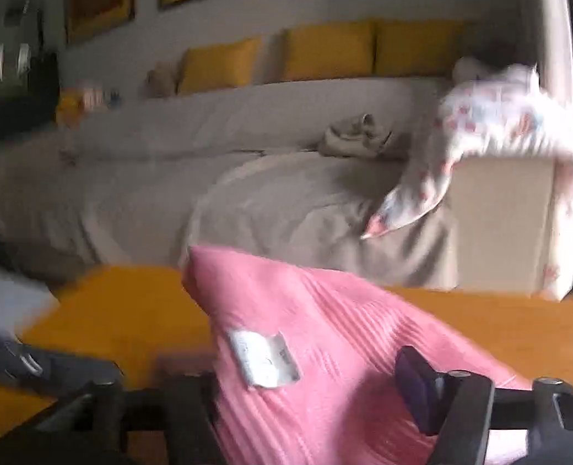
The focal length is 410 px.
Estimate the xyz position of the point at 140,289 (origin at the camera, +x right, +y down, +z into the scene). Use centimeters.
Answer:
(-16.1, 6.0, 42.8)

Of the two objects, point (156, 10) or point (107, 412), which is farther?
point (156, 10)

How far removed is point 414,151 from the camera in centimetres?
84.4

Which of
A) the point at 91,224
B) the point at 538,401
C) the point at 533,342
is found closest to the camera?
the point at 538,401

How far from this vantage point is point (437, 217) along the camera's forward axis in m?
0.80

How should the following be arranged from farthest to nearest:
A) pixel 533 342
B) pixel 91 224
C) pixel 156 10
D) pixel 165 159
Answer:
pixel 156 10 > pixel 165 159 > pixel 91 224 > pixel 533 342

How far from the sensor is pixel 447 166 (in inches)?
28.62

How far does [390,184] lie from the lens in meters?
1.02

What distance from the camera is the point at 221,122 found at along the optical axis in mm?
1728

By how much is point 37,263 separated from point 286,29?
58.86 inches

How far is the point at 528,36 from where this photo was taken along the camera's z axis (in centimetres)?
96.3

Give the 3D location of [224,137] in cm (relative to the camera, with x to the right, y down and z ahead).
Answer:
(-26.9, -40.6, 172.0)

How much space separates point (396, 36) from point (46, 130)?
208.2 centimetres

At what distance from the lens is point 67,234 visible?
55.20 inches

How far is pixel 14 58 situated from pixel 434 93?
2.76m

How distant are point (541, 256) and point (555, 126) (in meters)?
0.28

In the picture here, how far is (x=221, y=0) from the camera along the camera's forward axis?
5.808 ft

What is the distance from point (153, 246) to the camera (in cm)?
118.3

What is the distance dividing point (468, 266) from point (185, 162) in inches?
41.22

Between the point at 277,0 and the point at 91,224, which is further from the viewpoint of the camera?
the point at 277,0

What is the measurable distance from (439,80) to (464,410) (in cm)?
146.4

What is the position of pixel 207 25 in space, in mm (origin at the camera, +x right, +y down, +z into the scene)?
(-409, -1034, 1840)

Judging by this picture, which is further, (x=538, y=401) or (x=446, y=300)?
(x=446, y=300)
